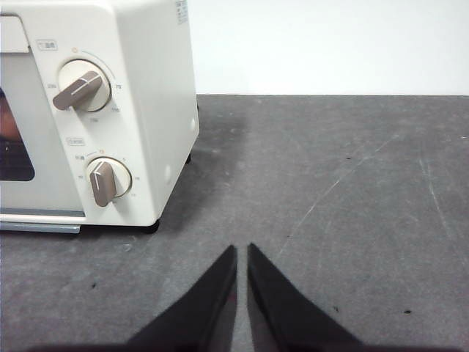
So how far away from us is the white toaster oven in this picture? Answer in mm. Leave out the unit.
241
